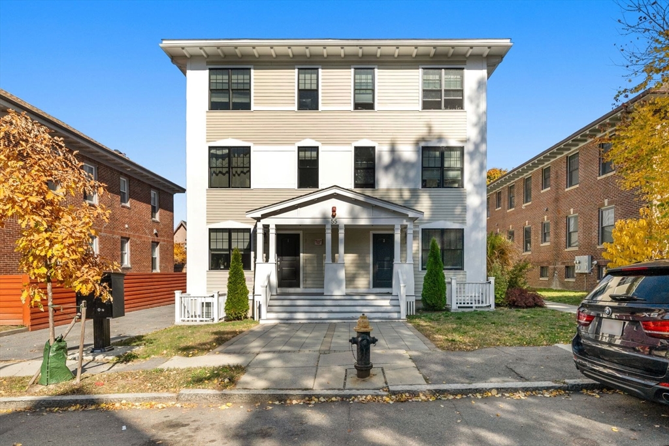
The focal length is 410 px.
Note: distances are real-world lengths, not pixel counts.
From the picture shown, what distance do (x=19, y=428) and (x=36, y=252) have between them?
2600 mm

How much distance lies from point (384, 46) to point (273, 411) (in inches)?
547

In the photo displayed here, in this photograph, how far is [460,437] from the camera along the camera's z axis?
15.7 feet

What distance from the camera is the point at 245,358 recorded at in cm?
827

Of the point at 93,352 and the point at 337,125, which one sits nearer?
the point at 93,352

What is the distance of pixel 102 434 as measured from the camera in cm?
513

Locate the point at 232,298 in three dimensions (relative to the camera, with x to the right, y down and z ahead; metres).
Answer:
(-3.43, 2.56, 13.99)

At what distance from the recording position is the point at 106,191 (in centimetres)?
795

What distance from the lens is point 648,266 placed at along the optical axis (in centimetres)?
516

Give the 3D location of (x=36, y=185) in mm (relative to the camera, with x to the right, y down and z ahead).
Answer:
(-4701, -599, 6543)

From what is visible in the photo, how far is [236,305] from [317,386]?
809 cm

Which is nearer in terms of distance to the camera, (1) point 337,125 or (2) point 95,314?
(2) point 95,314

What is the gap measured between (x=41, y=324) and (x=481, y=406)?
13.9 meters

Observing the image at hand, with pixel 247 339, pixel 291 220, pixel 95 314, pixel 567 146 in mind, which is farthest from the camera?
pixel 567 146

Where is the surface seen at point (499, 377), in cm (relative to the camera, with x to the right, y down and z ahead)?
(269, 252, 675)

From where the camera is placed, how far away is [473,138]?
16.2m

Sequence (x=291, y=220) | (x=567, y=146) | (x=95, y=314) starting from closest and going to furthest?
(x=95, y=314), (x=291, y=220), (x=567, y=146)

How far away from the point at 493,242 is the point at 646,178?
10.6m

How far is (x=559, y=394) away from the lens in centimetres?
622

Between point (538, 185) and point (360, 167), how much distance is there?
54.5ft

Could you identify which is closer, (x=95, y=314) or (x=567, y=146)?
(x=95, y=314)

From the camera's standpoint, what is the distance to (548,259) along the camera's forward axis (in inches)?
1022

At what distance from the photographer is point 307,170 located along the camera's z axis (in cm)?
1636
